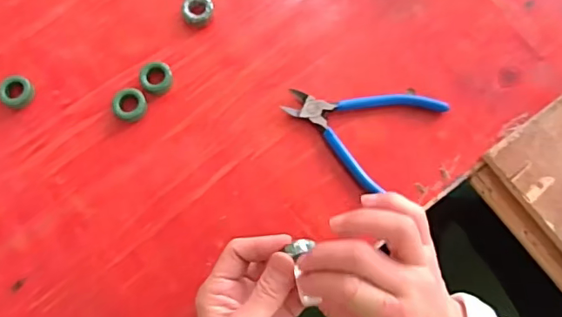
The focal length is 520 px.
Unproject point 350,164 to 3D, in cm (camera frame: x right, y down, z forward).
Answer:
(6.4, 0.5, 47.9)

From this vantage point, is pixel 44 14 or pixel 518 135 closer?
pixel 518 135

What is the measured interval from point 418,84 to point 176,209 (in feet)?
0.857

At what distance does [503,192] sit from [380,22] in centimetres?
20.4

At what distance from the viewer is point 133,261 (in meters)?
0.465

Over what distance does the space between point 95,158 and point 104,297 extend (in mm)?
129

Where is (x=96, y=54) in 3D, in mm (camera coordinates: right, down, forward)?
(-186, -104, 521)

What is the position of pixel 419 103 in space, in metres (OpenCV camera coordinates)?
(0.133, -0.053, 0.496)

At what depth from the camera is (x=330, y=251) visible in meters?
0.330

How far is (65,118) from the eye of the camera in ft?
1.658

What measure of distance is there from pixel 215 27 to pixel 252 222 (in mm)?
201

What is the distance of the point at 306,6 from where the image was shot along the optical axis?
0.525 meters

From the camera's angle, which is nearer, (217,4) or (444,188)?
(444,188)

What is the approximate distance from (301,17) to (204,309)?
0.300m

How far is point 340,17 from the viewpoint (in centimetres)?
52.2

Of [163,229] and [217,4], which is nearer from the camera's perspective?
[163,229]

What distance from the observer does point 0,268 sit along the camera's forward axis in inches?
18.24

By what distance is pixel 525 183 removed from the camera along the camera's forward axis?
1.539 ft

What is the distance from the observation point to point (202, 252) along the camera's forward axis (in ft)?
1.550

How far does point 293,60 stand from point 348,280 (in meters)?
0.257

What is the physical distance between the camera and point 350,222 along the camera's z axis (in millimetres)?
335
